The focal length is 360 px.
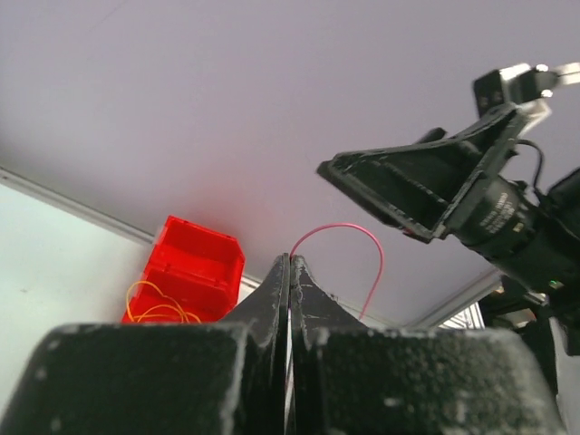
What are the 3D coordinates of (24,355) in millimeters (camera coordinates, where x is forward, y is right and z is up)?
(503, -386, -194)

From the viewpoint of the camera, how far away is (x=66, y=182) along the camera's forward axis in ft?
2.418

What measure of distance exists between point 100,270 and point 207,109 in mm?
349

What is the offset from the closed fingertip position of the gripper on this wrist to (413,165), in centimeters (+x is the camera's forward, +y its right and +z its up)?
(8.9, 8.3, 5.5)

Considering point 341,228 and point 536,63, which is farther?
point 341,228

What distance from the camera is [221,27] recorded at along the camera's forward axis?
504 mm

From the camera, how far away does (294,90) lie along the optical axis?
54.5 cm

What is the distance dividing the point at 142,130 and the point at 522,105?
582mm

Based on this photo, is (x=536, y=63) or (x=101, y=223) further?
(x=101, y=223)

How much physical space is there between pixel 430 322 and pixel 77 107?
2.815ft

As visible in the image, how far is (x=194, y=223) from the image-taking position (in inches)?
29.88

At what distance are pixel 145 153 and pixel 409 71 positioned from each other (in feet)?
1.577

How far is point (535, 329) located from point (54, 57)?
4.688 ft

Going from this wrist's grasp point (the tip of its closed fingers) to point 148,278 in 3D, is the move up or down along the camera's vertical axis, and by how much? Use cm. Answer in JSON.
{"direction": "down", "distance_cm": 8.1}

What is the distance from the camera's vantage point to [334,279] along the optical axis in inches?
32.05

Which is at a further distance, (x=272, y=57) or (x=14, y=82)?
(x=14, y=82)

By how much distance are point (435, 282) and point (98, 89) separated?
2.479 feet

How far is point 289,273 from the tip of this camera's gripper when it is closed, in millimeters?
30

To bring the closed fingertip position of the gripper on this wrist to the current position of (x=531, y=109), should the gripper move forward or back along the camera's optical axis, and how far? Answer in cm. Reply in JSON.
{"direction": "forward", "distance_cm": 11.5}

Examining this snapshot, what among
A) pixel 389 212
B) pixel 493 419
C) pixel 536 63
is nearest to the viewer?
pixel 493 419

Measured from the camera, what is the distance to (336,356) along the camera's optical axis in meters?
0.033

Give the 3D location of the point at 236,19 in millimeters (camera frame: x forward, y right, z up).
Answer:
(494, -79, 282)

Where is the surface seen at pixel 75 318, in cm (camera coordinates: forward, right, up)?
(56.6, -35.1, -15.9)

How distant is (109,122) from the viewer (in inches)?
24.92

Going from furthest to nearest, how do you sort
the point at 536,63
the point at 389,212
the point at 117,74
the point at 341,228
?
the point at 341,228
the point at 117,74
the point at 536,63
the point at 389,212

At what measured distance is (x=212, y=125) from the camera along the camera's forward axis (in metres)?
0.607

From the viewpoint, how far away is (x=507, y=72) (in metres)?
0.268
